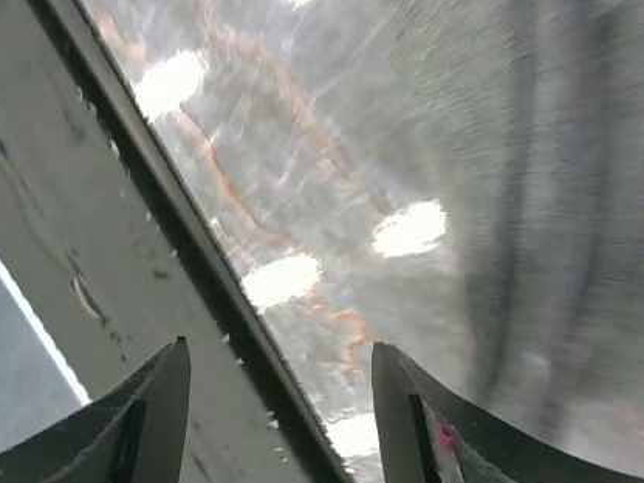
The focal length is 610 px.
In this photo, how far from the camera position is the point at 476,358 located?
20.2 cm

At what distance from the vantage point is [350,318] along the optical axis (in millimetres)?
220

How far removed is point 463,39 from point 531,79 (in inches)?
0.82

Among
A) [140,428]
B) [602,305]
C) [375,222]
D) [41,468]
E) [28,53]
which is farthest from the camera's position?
[28,53]

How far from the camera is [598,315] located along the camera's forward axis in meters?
0.177

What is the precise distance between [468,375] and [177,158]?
0.131 metres

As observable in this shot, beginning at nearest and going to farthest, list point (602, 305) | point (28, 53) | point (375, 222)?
1. point (602, 305)
2. point (375, 222)
3. point (28, 53)

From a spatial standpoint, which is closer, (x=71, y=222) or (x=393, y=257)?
(x=393, y=257)

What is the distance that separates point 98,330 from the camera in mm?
288

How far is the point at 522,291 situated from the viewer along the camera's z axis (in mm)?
186

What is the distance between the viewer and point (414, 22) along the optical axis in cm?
17.0

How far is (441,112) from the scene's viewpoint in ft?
0.577

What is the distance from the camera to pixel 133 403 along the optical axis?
0.100m

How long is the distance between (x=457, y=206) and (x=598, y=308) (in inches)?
1.95

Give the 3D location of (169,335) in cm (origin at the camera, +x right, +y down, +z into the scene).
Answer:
(-6.9, 4.2, 26.8)

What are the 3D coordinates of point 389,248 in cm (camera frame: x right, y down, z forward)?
(2.2, 0.2, 20.1)

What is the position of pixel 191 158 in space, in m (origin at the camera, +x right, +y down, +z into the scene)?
(-0.049, -0.031, 0.225)

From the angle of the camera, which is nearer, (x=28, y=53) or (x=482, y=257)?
(x=482, y=257)

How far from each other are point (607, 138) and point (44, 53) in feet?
0.673

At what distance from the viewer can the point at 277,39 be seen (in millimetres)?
190

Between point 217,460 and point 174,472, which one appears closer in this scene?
point 174,472

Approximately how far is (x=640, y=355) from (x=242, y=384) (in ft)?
0.511

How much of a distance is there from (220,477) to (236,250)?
0.130 meters
